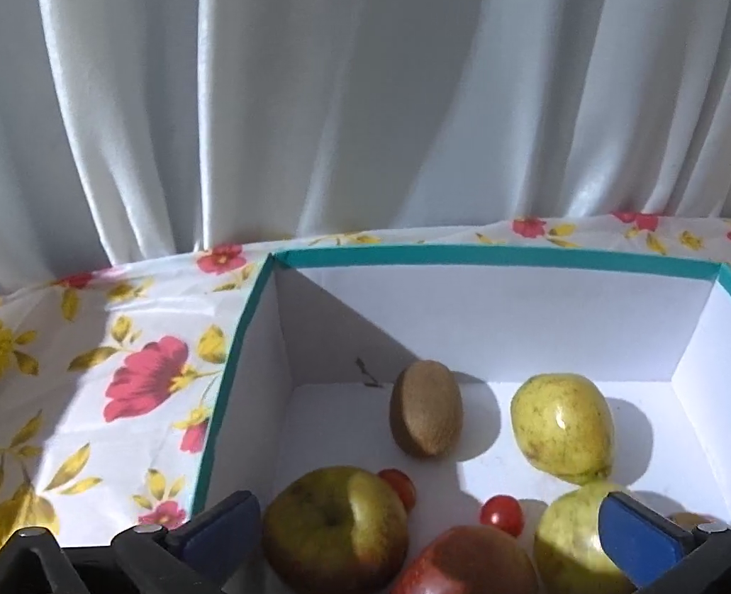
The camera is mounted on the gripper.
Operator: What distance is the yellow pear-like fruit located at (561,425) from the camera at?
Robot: about 10.1 inches
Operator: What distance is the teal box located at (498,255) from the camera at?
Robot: about 11.6 inches
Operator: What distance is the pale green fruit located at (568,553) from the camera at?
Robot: about 8.1 inches
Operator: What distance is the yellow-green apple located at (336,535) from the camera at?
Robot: about 8.3 inches
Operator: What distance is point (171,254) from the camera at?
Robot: about 18.7 inches
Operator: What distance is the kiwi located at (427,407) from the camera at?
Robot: about 11.6 inches
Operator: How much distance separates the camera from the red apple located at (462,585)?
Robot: about 7.1 inches
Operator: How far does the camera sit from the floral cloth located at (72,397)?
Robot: about 14.2 inches
